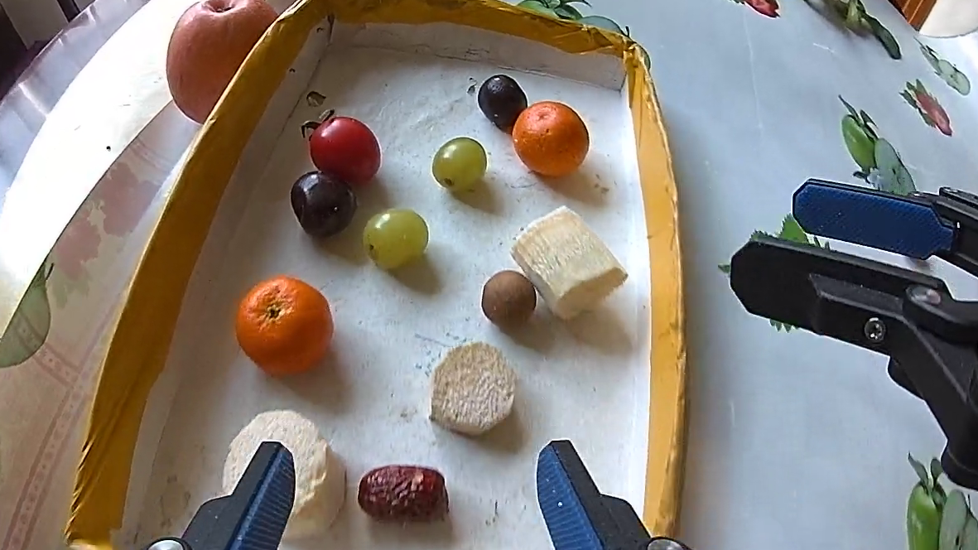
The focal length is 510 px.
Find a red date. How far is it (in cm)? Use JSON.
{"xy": [403, 494], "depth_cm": 15.8}
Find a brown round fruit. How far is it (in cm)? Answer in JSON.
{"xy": [508, 299], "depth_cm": 18.6}
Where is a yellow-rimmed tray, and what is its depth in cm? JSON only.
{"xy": [664, 241], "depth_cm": 18.4}
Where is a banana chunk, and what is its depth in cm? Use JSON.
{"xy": [569, 267], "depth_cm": 17.8}
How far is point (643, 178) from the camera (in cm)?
21.6
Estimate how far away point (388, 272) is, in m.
0.213
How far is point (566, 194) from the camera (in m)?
0.230
